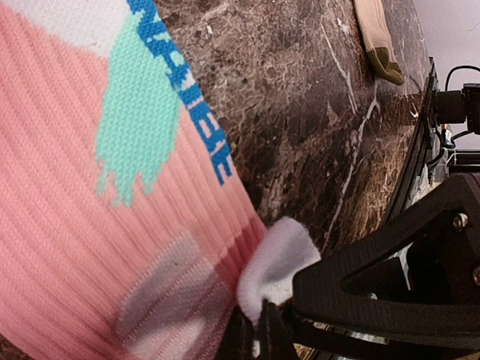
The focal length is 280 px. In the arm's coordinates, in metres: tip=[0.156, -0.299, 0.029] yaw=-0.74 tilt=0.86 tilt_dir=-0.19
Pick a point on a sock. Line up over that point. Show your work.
Sock: at (372, 24)
Going straight down, the gripper lands at: (234, 302)
Error right in the image ~ 0.168 m
Error up in the image ~ 0.181 m
Image right, in the arm's axes = (cos(yaw), sin(yaw)) = (cos(-0.74), sin(-0.74)) = (0.738, -0.674)
Image up, in the arm's axes = (-sin(yaw), cos(yaw)) = (0.674, 0.738)
Move = error right * image right + error up * image up = 0.168 * (0.738, -0.674) + 0.181 * (0.674, 0.738) = (0.246, 0.020) m
Goal = tip + move = (0.156, -0.299) + (0.246, 0.020) = (0.402, -0.279) m
Distance to move = sqrt(0.246**2 + 0.020**2) = 0.247 m
Already lined up (within 0.02 m)? 0.247 >= 0.02, so no
